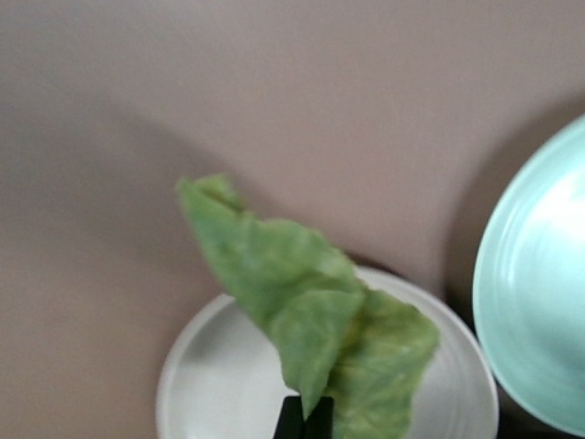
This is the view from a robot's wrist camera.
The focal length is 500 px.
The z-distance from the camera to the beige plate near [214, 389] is 29.6 cm.
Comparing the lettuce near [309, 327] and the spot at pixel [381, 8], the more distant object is the spot at pixel [381, 8].
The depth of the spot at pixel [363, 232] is 28.2 cm.
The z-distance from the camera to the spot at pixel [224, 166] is 28.2 cm.
